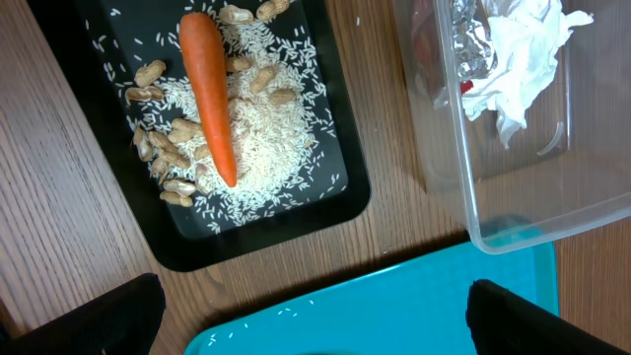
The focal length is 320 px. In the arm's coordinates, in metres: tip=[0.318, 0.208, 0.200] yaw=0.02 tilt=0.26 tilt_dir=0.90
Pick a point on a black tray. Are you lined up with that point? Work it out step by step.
Black tray: pixel (187, 249)
Where the gripper would land: (278, 159)
Error right in the image ≈ -0.085 m
Error up in the image ≈ -0.081 m
Image right, in the arm's axes = (cos(yaw), sin(yaw)) = (cos(0.02), sin(0.02)) = (1.000, 0.020)
Image up, in the arm's axes = (-sin(yaw), cos(yaw)) = (-0.020, 1.000)
Move = error right * image right + error up * image up = -0.085 * (1.000, 0.020) + (-0.081) * (-0.020, 1.000) = (-0.083, -0.083) m
New position = tip + move = (0.318, 0.208) + (-0.083, -0.083) = (0.235, 0.125) m
Length of the move = sqrt((-0.083)^2 + (-0.083)^2) = 0.117 m
Lined up (within 0.02 m)? 0.117 >= 0.02, so no
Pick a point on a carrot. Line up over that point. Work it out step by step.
Carrot: pixel (200, 35)
Where the gripper would land: (278, 159)
Error right in the image ≈ -0.055 m
Error up in the image ≈ 0.097 m
Image right, in the arm's axes = (cos(yaw), sin(yaw)) = (cos(0.02), sin(0.02)) = (1.000, 0.020)
Image up, in the arm's axes = (-sin(yaw), cos(yaw)) = (-0.020, 1.000)
Move = error right * image right + error up * image up = -0.055 * (1.000, 0.020) + 0.097 * (-0.020, 1.000) = (-0.057, 0.096) m
New position = tip + move = (0.318, 0.208) + (-0.057, 0.096) = (0.261, 0.304) m
Length of the move = sqrt((-0.057)^2 + 0.096^2) = 0.112 m
Lined up before the move (within 0.02 m)? 0.112 >= 0.02, so no
